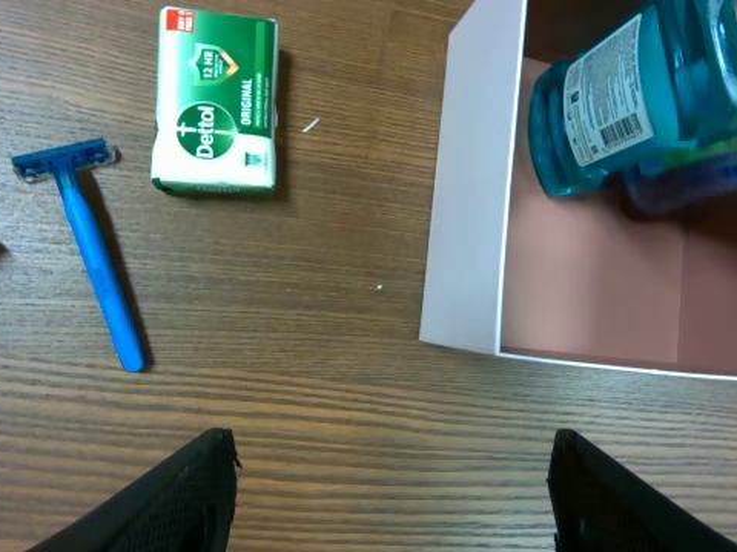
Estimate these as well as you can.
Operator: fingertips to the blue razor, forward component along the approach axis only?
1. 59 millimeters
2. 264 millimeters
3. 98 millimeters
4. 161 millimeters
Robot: 4
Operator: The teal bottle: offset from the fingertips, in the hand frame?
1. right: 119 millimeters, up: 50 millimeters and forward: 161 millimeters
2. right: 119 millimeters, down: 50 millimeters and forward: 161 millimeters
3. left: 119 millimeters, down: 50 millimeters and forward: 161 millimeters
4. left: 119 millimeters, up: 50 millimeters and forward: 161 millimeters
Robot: 1
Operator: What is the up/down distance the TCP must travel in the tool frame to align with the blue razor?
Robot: up: 19 millimeters
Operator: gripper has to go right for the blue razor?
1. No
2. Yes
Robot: 1
